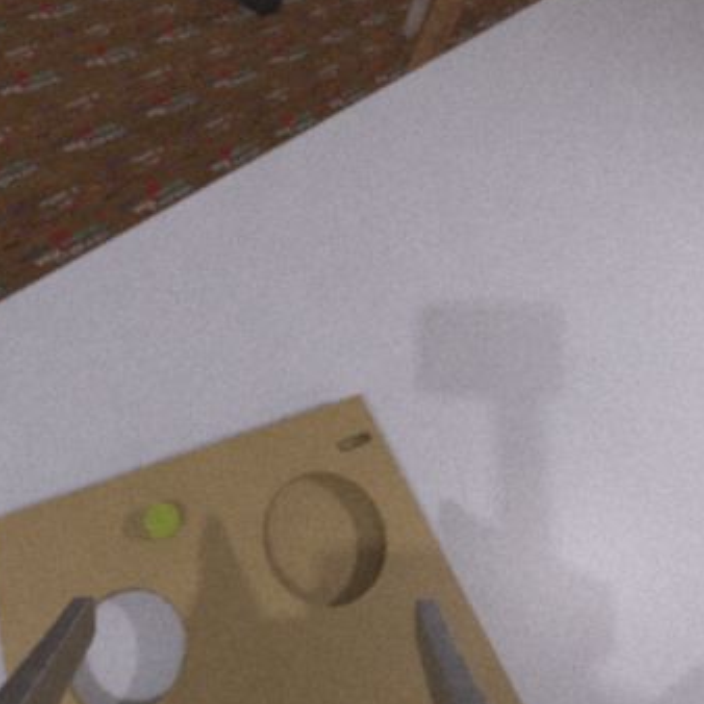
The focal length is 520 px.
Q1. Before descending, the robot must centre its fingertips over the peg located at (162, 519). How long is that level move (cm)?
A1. 4.5

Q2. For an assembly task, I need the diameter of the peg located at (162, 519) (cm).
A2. 1.3

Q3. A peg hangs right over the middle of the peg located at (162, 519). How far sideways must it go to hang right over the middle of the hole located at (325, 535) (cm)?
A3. 6.6

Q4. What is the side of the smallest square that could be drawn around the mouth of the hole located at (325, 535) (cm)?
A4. 5.3

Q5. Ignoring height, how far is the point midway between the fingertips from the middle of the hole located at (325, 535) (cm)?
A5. 5.3

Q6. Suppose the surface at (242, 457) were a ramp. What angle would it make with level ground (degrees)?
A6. 0

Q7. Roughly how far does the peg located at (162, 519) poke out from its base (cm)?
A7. 0.6

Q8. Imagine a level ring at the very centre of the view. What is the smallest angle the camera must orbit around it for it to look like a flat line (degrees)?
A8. 55

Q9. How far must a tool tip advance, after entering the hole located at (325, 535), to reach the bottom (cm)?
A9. 1.0

